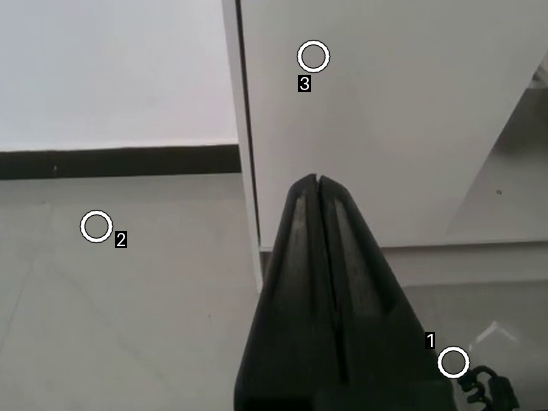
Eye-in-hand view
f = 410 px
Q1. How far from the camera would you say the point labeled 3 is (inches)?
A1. 10.0 in.

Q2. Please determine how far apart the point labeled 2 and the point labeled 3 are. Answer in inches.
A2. Estimated: 17.3 in.

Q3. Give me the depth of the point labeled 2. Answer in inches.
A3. The camera is 22.6 in from the point labeled 2.

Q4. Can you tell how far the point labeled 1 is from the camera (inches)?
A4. About 18.3 in from the camera.

